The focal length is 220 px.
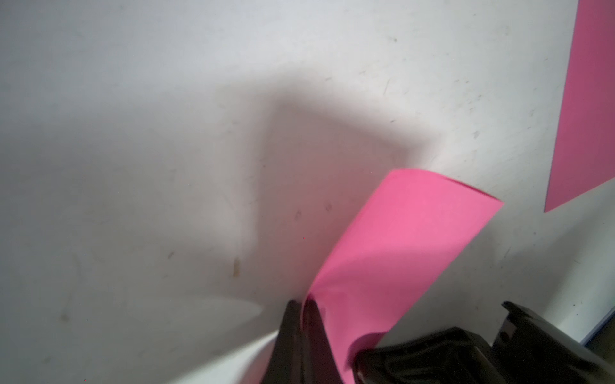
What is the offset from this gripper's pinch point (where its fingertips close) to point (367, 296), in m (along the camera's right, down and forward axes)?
(0.031, 0.000, 0.012)

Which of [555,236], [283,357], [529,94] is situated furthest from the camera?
[555,236]

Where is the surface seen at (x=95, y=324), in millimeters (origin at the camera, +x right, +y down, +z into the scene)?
(-63, 39, 65)

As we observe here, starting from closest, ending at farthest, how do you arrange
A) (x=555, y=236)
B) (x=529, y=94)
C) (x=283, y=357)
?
(x=283, y=357) → (x=529, y=94) → (x=555, y=236)

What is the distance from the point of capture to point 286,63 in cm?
6.6

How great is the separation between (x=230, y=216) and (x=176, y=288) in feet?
0.094

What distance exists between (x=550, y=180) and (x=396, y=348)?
14.6cm

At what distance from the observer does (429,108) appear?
91 millimetres

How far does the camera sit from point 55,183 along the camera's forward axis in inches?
2.13

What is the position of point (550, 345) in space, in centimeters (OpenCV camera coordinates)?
(13.0, 7.8, 11.3)

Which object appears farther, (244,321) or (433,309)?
(433,309)

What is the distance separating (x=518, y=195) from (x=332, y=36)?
5.78 inches

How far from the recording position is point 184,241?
6.9cm

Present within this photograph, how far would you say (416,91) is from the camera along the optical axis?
8.7 cm

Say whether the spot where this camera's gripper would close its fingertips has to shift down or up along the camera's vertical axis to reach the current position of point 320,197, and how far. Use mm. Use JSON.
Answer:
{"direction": "up", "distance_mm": 47}

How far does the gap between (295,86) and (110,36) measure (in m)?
0.047

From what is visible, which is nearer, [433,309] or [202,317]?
[202,317]

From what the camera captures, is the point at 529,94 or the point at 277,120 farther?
the point at 529,94

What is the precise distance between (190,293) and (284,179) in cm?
4.9

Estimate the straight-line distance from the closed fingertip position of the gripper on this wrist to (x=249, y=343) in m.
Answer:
0.025

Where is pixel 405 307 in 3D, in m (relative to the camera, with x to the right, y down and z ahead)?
(0.056, 0.062, 0.119)

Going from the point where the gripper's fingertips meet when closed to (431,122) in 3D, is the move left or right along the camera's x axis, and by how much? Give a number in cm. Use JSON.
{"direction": "right", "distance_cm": 5.5}

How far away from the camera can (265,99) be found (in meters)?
0.066

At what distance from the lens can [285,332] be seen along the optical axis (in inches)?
2.93

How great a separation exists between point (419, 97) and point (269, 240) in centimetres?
8.0

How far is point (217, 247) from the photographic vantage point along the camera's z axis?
74 mm

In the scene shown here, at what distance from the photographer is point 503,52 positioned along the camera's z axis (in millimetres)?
101
